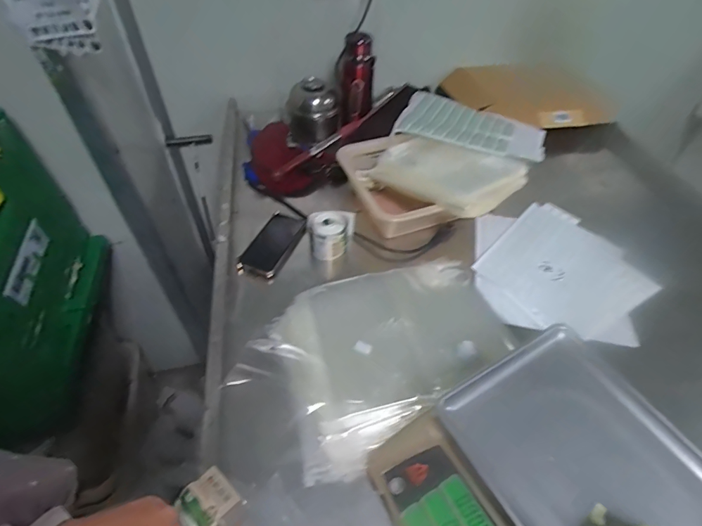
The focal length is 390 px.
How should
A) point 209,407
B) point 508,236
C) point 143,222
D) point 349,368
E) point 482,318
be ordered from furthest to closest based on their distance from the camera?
1. point 143,222
2. point 508,236
3. point 482,318
4. point 349,368
5. point 209,407

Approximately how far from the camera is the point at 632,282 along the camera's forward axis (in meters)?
0.782

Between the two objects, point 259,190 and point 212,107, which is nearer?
point 259,190

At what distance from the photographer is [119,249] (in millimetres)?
1000

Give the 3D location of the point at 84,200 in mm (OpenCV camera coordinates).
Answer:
(-583, -138, 858)

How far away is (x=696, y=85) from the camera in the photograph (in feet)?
4.949

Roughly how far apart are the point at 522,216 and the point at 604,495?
0.602m

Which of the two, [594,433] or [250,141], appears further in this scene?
[250,141]

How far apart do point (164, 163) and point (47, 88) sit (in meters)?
0.373

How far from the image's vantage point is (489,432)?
1.602ft

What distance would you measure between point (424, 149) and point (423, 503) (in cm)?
69.3

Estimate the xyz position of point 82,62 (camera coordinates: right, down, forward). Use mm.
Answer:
(-413, -308, 604)

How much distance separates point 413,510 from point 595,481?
209mm

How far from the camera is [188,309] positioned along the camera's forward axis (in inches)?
57.83

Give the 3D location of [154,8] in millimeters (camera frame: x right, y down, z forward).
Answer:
(-424, -550, 847)

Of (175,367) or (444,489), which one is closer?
(444,489)

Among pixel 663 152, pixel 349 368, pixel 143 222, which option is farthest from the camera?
pixel 663 152

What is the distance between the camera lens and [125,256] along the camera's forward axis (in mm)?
1040

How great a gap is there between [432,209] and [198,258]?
37.15 inches

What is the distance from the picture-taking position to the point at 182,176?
3.990 feet

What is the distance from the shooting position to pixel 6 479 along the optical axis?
0.217m

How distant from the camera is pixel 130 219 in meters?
1.086

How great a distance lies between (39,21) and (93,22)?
0.288 feet
